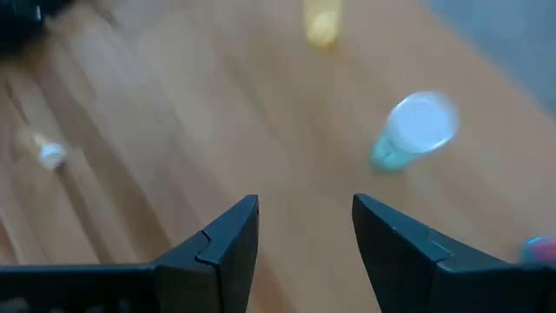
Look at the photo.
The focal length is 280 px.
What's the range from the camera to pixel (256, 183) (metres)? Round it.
About 0.19 metres.
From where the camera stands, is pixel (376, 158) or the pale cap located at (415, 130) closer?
Going with the pale cap located at (415, 130).
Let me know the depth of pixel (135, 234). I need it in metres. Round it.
Roughly 0.34 metres.
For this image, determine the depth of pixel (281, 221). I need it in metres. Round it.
Around 0.18 metres.
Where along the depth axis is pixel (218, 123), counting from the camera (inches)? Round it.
Depth: 8 inches.
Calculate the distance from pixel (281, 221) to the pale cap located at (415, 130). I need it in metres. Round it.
They're about 0.10 metres apart.
